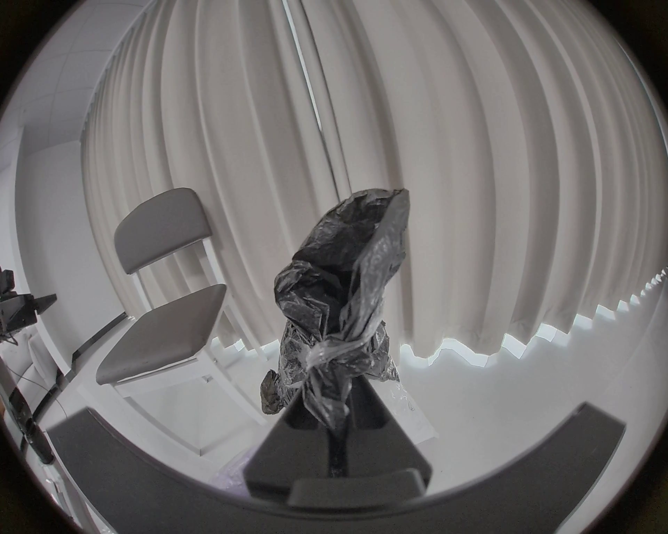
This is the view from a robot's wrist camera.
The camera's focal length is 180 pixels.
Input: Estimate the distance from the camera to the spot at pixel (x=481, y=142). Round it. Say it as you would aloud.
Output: Thirty centimetres
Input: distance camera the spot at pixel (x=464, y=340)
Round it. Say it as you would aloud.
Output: Fifty-four centimetres
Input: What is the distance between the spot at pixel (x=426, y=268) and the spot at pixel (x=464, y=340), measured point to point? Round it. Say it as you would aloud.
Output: Thirty-seven centimetres
